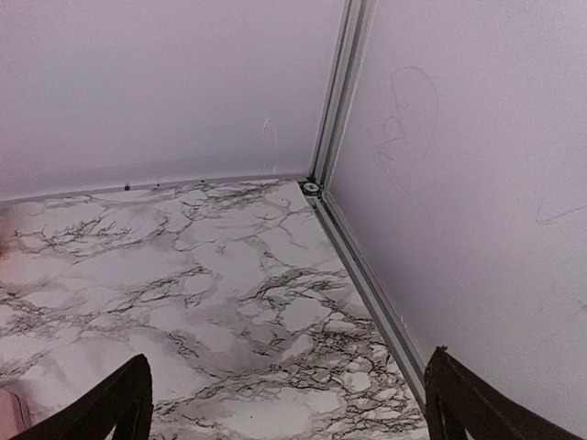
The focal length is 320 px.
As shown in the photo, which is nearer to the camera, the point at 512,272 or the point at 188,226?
the point at 512,272

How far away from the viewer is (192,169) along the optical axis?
0.514m

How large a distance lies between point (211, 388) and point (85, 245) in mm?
254

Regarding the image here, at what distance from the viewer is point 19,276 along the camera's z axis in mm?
302

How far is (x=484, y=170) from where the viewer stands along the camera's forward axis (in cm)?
26.2

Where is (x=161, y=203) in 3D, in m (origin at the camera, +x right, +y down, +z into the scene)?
(-0.185, -0.020, 0.449)

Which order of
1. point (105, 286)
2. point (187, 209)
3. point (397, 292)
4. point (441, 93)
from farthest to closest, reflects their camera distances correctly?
point (187, 209)
point (397, 292)
point (105, 286)
point (441, 93)

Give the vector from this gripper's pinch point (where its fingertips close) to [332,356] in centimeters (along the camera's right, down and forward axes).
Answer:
(4.7, 9.1, 21.0)

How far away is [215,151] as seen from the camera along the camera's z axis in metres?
0.507

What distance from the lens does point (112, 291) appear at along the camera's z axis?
1.054 ft

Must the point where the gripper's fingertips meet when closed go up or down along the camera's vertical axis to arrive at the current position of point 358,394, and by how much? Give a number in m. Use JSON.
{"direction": "down", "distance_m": 0.121}

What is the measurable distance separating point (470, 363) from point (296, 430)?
0.650 ft

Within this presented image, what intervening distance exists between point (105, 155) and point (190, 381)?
37.2 cm

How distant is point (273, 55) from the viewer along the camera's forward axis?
16.95 inches

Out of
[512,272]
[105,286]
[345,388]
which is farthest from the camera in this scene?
[105,286]

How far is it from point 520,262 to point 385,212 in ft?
0.714

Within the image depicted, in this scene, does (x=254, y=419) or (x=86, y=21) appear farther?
(x=86, y=21)

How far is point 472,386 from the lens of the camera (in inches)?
2.64

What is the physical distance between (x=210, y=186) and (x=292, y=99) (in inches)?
7.57

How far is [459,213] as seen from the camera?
0.300 metres

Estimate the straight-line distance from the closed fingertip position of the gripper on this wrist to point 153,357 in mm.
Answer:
237

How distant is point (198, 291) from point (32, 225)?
29.1cm

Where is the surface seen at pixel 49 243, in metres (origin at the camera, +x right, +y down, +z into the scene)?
(-0.327, 0.036, 0.352)

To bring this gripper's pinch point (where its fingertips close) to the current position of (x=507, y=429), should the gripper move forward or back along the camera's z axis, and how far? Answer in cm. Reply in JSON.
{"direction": "back", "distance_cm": 4.5}

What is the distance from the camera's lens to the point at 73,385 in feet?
0.748

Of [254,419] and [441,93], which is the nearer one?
[254,419]

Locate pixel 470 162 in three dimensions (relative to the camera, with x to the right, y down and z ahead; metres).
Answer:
(0.186, -0.055, 0.278)
